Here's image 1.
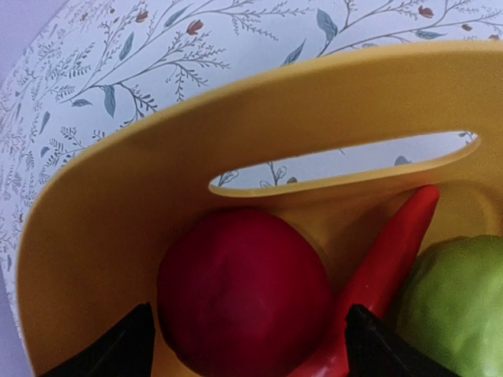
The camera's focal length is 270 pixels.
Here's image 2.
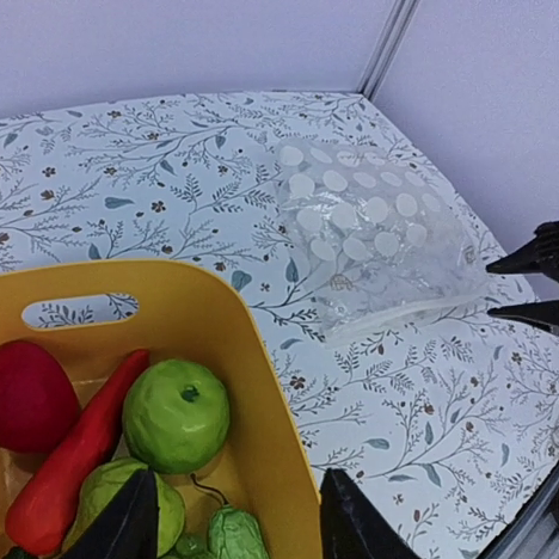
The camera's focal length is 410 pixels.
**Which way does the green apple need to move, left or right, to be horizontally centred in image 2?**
Right.

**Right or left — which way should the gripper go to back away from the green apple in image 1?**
Left.

